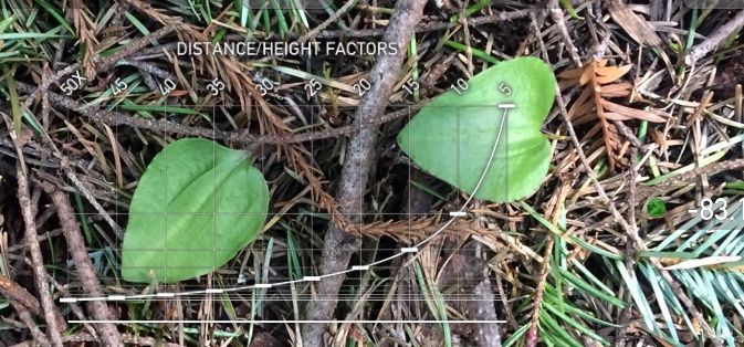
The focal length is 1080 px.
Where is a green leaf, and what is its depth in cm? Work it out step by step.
Position in the image: (478, 127)
Edges: (423, 169), (554, 92)
Size in pixels = √((554 − 423)² + (169 − 92)²) = 152 px
Actual size ≈ 5.8 cm
Depth = focal length × actual size / size in pixels = 1080 × 5.8 / 152 = 41.2 cm
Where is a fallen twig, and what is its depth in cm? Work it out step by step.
Position in the image: (209, 132)
Edges: (17, 85), (418, 108)
Size in pixels = √((418 − 17)² + (108 − 85)²) = 402 px
Actual size ≈ 15.6 cm
Depth = focal length × actual size / size in pixels = 1080 × 15.6 / 402 = 41.9 cm
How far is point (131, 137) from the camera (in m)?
0.421
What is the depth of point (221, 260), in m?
0.421
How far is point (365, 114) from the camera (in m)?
0.411
